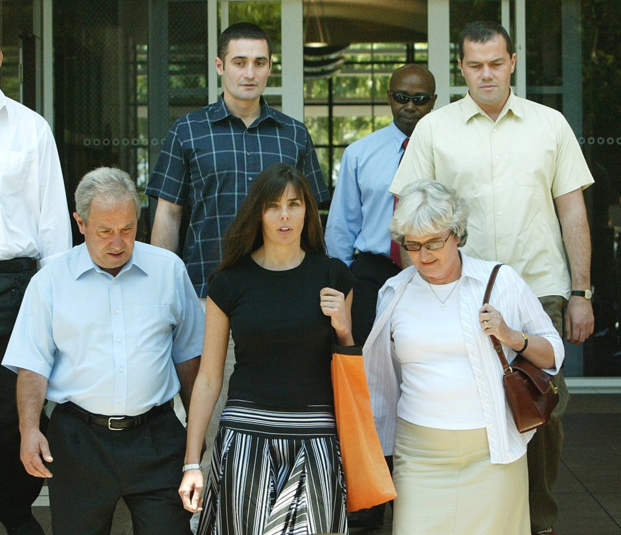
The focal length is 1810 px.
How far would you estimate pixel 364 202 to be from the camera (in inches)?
330

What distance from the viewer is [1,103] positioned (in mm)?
7102

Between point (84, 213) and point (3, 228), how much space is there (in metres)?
0.94

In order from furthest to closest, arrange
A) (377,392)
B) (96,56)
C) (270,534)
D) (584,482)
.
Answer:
1. (96,56)
2. (584,482)
3. (377,392)
4. (270,534)

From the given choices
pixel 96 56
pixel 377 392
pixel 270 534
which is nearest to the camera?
pixel 270 534

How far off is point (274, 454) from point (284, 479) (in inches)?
3.8

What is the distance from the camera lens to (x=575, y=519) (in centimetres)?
841

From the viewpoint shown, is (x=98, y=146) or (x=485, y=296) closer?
(x=485, y=296)

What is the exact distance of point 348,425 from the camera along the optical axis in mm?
5973

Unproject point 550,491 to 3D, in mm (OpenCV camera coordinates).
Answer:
(994, 924, 7480)

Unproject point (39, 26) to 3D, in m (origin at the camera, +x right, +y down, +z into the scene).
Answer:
(-1.90, -1.68, 12.67)

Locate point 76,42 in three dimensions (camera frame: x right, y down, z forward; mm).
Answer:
(-1636, -1573, 12656)

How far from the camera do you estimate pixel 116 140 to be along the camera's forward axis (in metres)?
12.8

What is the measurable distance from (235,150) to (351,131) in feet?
61.8

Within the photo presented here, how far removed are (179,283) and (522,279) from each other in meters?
1.31

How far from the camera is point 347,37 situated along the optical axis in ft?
73.8

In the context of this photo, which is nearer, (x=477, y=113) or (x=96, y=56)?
(x=477, y=113)

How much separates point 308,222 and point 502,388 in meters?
0.90

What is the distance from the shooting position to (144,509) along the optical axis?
606 centimetres

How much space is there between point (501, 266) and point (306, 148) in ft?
5.61

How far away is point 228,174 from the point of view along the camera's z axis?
25.1 ft

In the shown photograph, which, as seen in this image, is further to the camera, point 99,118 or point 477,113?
point 99,118

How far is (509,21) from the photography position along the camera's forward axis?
12.8m
